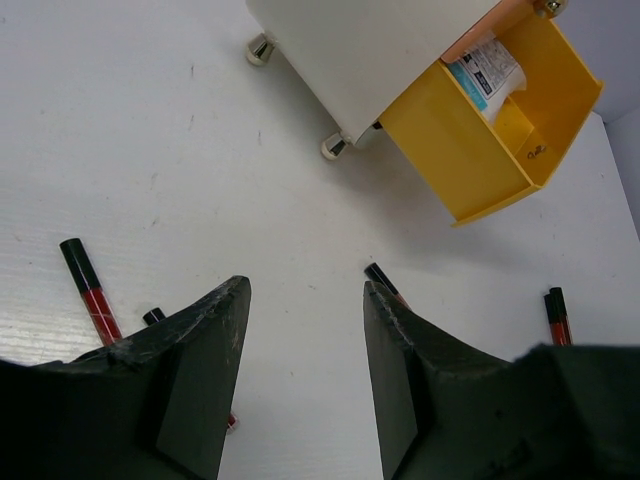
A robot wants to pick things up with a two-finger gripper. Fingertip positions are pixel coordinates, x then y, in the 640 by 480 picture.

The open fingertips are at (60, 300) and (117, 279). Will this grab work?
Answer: Yes

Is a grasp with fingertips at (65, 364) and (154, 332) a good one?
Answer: No

